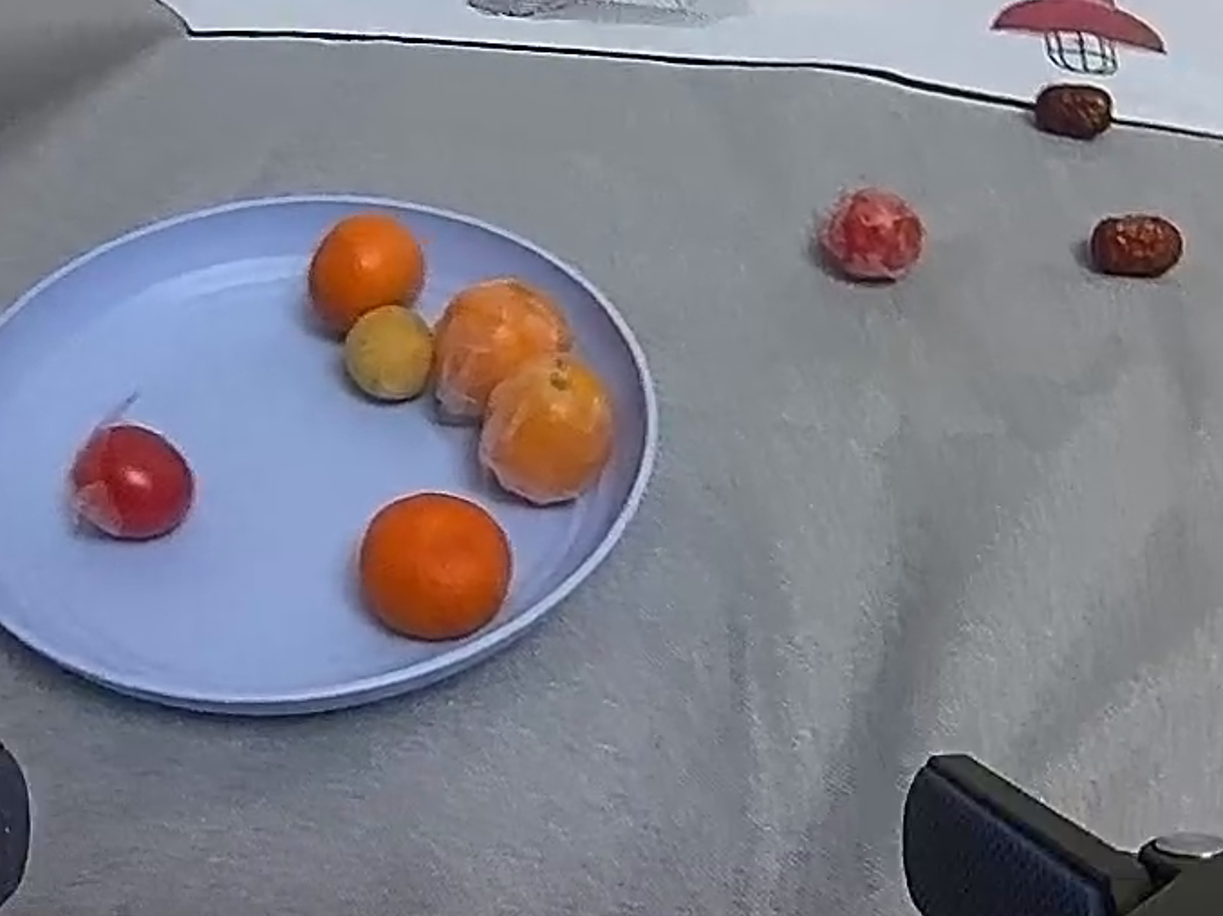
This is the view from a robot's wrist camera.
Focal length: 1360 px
Q: What width must the gripper clear to close on the red fruit seen at (x=134, y=483)? (in centimetres)
A: about 3.2 centimetres
Q: Depth comparison between the red fruit seen at (x=134, y=483) and the blue plate seen at (x=185, y=329): which is farther?
A: the blue plate
